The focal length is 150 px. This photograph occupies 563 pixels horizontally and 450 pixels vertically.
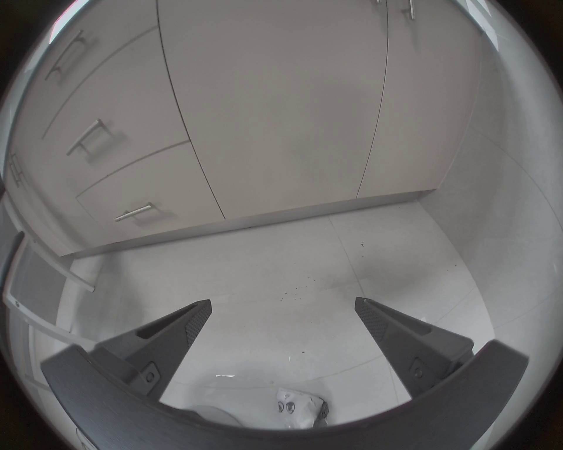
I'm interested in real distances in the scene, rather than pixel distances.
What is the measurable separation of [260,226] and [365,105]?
1.497 feet

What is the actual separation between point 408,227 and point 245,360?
676 mm

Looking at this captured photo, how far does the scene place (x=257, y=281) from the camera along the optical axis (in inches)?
15.73

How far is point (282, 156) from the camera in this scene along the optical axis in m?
0.30

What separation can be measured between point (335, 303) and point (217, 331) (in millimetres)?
305

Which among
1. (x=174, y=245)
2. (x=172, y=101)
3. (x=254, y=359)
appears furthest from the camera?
(x=174, y=245)

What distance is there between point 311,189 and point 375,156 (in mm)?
185

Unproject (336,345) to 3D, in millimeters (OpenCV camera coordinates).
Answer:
(125, 277, 279)

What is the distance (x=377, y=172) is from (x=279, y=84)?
326mm

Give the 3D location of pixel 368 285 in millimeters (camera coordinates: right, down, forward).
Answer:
(239, 166, 365)

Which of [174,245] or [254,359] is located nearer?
[254,359]

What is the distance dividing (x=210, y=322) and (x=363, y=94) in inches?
24.31

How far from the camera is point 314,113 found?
0.24 meters

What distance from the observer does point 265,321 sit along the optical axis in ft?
1.08

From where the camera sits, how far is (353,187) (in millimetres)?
391

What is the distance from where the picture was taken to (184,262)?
45.2 centimetres

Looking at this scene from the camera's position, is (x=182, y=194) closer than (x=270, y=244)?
Yes

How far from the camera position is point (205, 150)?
0.845 ft

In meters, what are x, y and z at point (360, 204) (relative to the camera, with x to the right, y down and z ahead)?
(0.303, -0.076, 0.537)

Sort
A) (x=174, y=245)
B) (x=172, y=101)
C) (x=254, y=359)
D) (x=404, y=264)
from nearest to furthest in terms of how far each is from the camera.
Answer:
(x=172, y=101) < (x=254, y=359) < (x=404, y=264) < (x=174, y=245)

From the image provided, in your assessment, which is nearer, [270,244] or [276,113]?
[276,113]

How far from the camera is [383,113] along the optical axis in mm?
240

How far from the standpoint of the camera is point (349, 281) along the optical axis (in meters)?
0.38
